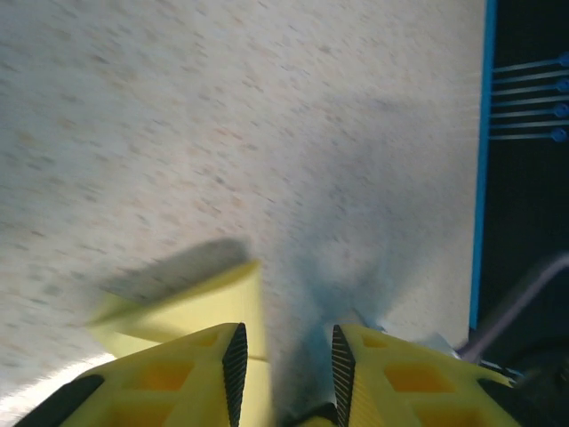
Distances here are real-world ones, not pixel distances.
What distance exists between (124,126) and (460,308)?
560 millimetres

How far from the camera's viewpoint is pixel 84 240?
5.08 inches

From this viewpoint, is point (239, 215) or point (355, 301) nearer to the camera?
point (239, 215)

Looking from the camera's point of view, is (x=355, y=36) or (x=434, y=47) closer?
(x=355, y=36)

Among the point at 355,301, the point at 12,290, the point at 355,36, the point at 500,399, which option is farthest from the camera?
the point at 355,301

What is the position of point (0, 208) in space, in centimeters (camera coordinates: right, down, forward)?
(-9.1, -0.1, 11.0)

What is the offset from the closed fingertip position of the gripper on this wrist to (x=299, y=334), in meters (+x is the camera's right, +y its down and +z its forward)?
(0.009, 0.048, 0.140)

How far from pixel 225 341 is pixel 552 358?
74.2 centimetres

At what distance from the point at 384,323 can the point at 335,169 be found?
17.2cm

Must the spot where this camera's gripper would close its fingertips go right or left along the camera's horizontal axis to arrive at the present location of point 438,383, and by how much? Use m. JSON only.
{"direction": "right", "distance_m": 0.027}

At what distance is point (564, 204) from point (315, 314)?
532 mm

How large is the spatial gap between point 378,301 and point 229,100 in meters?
0.230

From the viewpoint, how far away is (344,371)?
3.05 inches

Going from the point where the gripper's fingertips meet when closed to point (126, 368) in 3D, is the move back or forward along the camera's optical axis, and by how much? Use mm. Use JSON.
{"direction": "back", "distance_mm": 28}

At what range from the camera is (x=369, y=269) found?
0.981 ft

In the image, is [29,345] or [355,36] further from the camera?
[355,36]

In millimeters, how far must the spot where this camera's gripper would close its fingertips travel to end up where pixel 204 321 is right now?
81

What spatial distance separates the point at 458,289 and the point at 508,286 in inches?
7.02

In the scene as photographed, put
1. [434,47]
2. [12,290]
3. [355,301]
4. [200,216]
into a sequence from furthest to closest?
[434,47]
[355,301]
[200,216]
[12,290]

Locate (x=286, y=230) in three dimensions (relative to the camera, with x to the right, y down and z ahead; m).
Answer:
(0.001, 0.011, 0.214)

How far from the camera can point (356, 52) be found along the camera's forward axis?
0.254 metres

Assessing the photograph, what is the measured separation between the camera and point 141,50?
138mm

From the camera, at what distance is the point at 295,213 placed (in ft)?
0.717

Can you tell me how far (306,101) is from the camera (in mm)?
216

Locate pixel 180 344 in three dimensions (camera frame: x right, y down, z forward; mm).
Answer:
(-23, 29, 76)

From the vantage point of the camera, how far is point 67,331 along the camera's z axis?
0.127 m

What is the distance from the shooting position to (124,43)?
133mm
